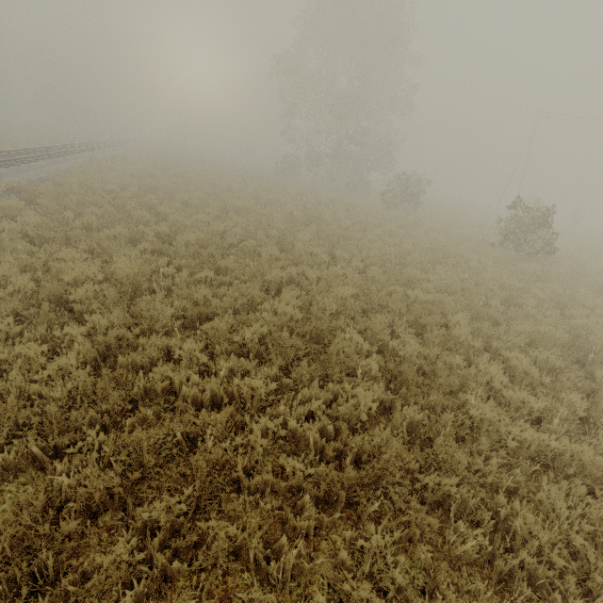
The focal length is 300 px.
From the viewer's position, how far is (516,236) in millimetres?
15867

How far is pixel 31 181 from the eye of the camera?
13234 millimetres

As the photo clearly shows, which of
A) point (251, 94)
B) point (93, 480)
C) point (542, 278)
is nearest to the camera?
point (93, 480)

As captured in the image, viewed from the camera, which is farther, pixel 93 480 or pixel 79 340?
pixel 79 340

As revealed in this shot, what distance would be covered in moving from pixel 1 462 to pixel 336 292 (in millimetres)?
6153

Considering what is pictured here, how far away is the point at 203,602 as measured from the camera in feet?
7.72

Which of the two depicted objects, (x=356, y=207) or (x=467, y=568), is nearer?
(x=467, y=568)

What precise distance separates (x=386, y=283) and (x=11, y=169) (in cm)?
1761

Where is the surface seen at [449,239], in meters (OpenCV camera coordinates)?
(7.74, -3.22, 15.73)

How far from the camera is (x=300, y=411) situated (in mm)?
4055

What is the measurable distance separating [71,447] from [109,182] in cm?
1695

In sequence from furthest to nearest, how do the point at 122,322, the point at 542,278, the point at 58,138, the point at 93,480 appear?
the point at 58,138 → the point at 542,278 → the point at 122,322 → the point at 93,480

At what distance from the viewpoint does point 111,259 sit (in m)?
7.65

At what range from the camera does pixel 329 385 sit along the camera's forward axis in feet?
15.5

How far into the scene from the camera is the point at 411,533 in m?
2.92

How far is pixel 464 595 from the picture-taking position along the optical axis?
2771mm

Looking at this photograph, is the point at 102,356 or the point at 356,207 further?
the point at 356,207

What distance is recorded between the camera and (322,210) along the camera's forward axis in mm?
16938

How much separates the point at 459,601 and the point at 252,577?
1.78 meters
